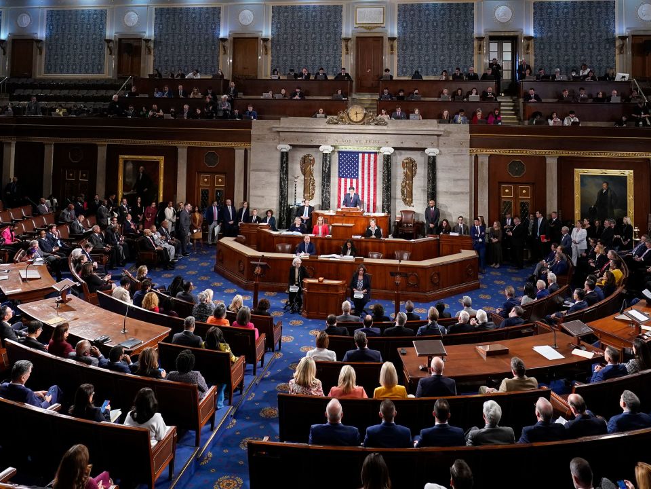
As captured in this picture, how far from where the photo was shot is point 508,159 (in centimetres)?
1740

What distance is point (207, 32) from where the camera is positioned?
22.9 m

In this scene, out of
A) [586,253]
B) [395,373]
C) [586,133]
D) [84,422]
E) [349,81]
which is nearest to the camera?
[84,422]

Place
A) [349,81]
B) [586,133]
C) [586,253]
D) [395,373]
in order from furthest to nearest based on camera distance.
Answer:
[349,81]
[586,133]
[586,253]
[395,373]

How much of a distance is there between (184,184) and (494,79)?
11237 mm

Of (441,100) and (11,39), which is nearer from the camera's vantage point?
(441,100)

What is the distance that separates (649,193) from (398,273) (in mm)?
10255

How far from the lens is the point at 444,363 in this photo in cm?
624

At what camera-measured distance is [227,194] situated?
18.8 meters

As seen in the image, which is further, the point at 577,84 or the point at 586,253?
the point at 577,84

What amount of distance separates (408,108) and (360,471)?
15.6 meters

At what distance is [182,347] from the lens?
6501mm

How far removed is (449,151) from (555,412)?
12.7m

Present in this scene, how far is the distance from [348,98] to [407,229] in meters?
6.10

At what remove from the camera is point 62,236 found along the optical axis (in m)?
14.4

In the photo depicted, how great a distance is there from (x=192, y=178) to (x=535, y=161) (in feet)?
36.8

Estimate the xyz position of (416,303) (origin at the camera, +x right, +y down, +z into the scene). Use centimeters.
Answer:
(196, 127, 1199)

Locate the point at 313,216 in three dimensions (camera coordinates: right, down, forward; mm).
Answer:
(-342, -823, 16267)

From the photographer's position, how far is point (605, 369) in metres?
5.86

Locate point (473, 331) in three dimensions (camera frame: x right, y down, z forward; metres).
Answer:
(2.10, 1.22, 7.80)

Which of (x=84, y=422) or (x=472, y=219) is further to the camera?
(x=472, y=219)

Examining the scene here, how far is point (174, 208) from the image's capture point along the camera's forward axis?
1829 cm

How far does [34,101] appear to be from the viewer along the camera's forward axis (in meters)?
19.7
